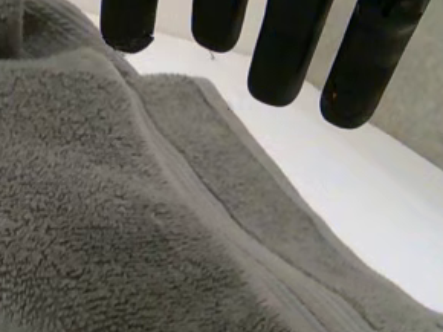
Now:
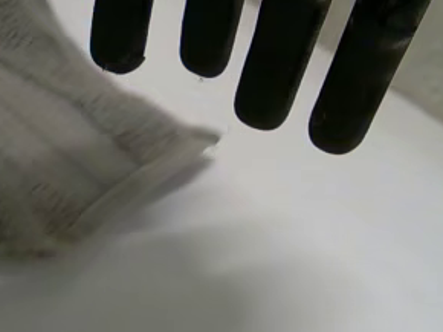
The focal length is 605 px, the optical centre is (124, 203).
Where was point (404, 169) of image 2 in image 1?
out of view
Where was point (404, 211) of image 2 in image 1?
out of view
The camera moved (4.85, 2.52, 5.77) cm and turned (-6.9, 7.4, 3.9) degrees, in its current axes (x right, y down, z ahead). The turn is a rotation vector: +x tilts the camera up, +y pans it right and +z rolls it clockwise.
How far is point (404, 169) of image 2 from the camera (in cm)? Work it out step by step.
Match in image 1: out of view, so can't triangulate
Depth by eye: about 38.9 cm
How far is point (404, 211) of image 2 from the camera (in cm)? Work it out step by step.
Match in image 1: out of view, so can't triangulate
Depth by eye: about 32.3 cm
